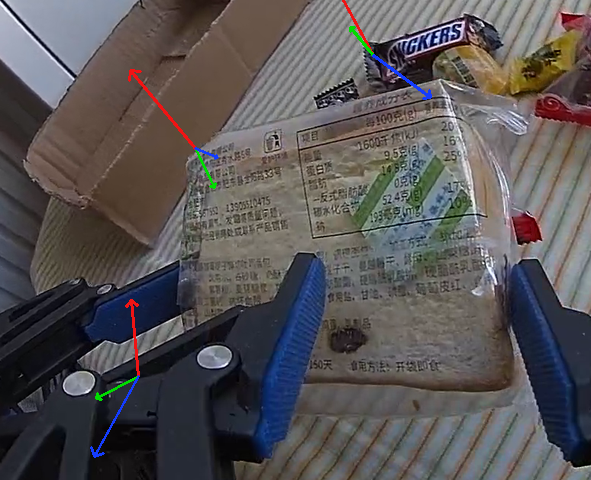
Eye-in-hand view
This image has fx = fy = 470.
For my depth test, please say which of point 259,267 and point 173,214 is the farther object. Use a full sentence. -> Out of point 259,267 and point 173,214, the one further from the camera is point 173,214.
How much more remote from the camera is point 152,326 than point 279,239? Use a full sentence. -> Point 152,326 is farther from the camera than point 279,239 by 0.037 m.
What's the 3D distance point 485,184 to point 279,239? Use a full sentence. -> The distance from point 485,184 to point 279,239 is 0.059 m.
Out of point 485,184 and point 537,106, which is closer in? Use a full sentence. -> Of point 537,106 and point 485,184, the one nearer the lens is point 485,184.
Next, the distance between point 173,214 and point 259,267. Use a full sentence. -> As the crow flies, point 173,214 to point 259,267 is 0.198 m.
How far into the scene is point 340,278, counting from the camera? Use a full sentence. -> The distance between the camera and point 340,278 comes out to 0.123 m.
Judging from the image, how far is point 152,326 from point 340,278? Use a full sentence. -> The real-world distance between point 152,326 and point 340,278 is approximately 0.087 m.
